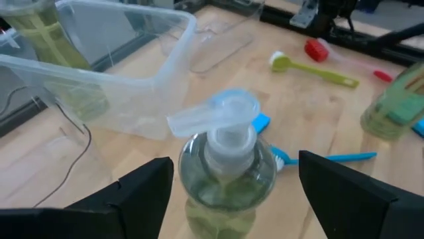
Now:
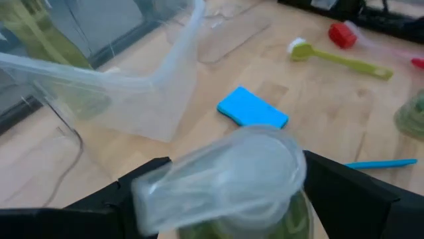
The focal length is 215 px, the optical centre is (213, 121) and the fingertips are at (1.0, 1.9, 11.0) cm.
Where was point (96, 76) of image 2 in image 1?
[100, 78]
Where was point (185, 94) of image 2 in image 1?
[179, 98]
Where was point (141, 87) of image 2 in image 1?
[143, 86]
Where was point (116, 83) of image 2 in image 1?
[120, 83]
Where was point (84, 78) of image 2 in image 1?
[88, 79]
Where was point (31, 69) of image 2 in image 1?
[40, 70]
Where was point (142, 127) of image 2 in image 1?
[139, 127]
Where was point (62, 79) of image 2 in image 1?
[67, 79]
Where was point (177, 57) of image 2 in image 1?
[173, 64]
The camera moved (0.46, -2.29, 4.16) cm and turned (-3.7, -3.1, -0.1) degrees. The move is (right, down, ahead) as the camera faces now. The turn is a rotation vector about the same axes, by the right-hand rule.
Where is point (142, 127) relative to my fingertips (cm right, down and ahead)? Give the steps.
In image 1: (139, 127)
Lens distortion: small
Without the rotation = (139, 127) rotated by (3.7, 3.1, 0.1) degrees = (152, 113)
Parallax in y = 113 - 127 = -14 px
Pixels from centre = 113 - 121 = -8 px
Depth = (focal length * move down - pixels from centre * move ahead) / parallax = (215 * (-2.29) - (-8) * 4.16) / (-14) = (-492.35 - (-33.28)) / (-14) = -459.07 / (-14) = 32.8 cm
Right of the camera = (x - centre x) * depth / focal length = (142 - 213) * 32.8 / 215 = -10.8 cm
Down from the camera = (y - centre y) * depth / focal length = (127 - 121) * 32.8 / 215 = 0.9 cm
Offset = (right, down, depth) - fingertips = (-10.8, 0.9, 32.8) - (1.0, 1.9, 11.0) = (-11.8, -1.0, 21.8) cm
Would closing now pinch that exact spot? no
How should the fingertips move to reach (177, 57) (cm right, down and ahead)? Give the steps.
In image 1: (173, 64)
Lens distortion: small
Without the rotation = (173, 64) rotated by (3.7, 3.1, 0.1) degrees = (184, 49)
Parallax in y = 49 - 57 = -8 px, too small to triangulate
Depth ≈ 22.7 cm
Right of the camera = (x - centre x) * depth / focal length = (177 - 213) * 22.7 / 215 = -3.8 cm
Down from the camera = (y - centre y) * depth / focal length = (57 - 121) * 22.7 / 215 = -6.8 cm
Offset = (right, down, depth) - fingertips = (-3.8, -6.8, 22.7) - (1.0, 1.9, 11.0) = (-4.8, -8.7, 11.7) cm
Would closing now pinch that exact spot? no
